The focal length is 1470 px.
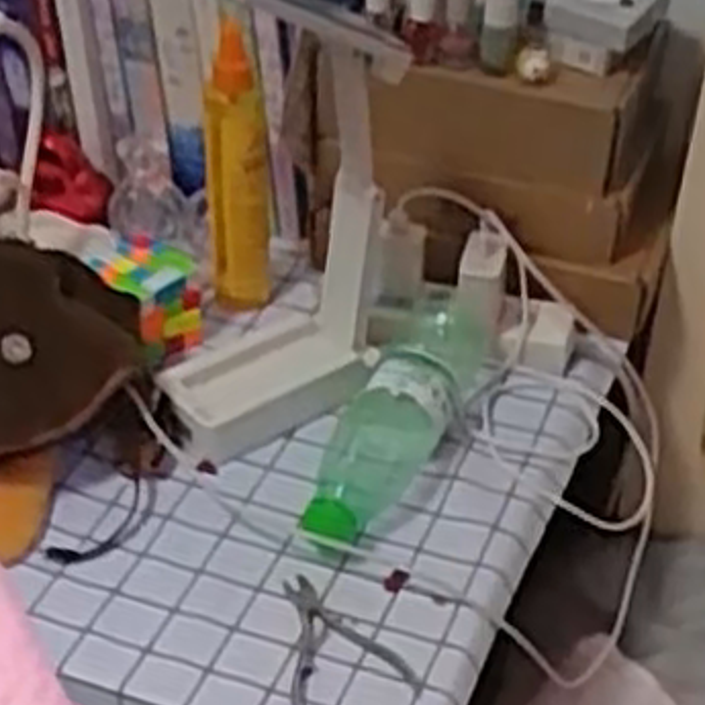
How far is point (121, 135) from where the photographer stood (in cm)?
112.6

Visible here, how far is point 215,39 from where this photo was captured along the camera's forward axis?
41.14 inches

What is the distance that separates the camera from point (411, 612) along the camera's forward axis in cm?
86.9

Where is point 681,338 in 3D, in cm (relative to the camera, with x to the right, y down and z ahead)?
(25.8, -1.1, 115.1)

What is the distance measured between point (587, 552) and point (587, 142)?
1.009 ft

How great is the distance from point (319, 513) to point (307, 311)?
0.208 metres

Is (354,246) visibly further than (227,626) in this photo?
Yes

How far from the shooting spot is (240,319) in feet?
3.484

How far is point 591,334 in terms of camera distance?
1.037m

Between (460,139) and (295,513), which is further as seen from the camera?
(460,139)

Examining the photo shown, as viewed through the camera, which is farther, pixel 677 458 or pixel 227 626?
pixel 677 458

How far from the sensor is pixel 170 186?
1119 millimetres

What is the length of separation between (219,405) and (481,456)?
17.4cm

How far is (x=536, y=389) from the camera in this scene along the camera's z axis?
1.018 metres

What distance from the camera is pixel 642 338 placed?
106.4 cm

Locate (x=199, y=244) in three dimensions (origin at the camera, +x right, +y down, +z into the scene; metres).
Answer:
(-0.116, -0.082, 1.130)

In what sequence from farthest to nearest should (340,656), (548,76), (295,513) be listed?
(548,76), (295,513), (340,656)

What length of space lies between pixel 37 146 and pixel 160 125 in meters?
0.091

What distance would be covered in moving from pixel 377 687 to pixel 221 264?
39.0 cm

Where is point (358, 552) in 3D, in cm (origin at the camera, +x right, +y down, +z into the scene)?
(0.4, 12.0, 87.4)

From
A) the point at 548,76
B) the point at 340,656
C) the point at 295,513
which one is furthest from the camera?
the point at 548,76

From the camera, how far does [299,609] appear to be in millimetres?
861

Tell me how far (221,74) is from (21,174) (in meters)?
0.193
